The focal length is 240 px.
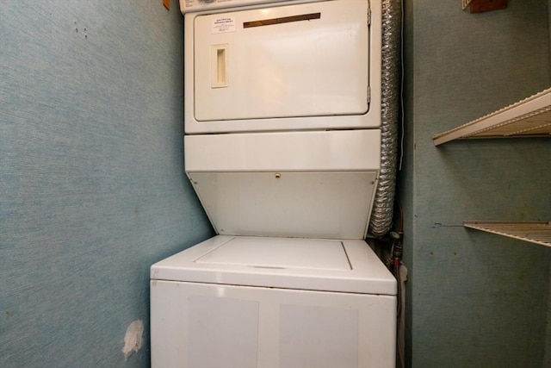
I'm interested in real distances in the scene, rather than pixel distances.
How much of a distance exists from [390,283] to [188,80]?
113 centimetres

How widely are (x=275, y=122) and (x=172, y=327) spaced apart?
0.85m

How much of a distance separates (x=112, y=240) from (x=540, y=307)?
5.29 ft

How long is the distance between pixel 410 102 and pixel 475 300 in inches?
34.2

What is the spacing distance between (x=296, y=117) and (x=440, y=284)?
3.03 feet

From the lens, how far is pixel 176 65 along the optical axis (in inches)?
44.9

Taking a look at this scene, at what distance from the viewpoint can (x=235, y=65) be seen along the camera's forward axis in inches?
41.3

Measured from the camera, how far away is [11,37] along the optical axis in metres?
0.54

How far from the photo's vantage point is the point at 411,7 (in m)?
1.06

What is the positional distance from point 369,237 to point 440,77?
829mm

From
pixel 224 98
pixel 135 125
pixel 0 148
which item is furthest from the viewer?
pixel 224 98

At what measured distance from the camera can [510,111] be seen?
617 mm

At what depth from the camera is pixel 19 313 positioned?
54 centimetres

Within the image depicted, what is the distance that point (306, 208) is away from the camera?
1.17 metres

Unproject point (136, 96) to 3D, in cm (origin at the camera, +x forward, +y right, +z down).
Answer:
(90, -52, -32)

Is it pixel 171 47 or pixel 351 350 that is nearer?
pixel 351 350

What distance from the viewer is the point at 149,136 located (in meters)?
0.96

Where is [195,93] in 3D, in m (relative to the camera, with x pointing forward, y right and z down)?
(1.09, -0.36, -0.41)

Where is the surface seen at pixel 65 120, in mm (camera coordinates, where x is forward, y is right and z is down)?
(648, -563, -171)

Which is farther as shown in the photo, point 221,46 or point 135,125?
point 221,46

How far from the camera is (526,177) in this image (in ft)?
3.11

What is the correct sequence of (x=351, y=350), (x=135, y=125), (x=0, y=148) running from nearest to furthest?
(x=0, y=148)
(x=351, y=350)
(x=135, y=125)
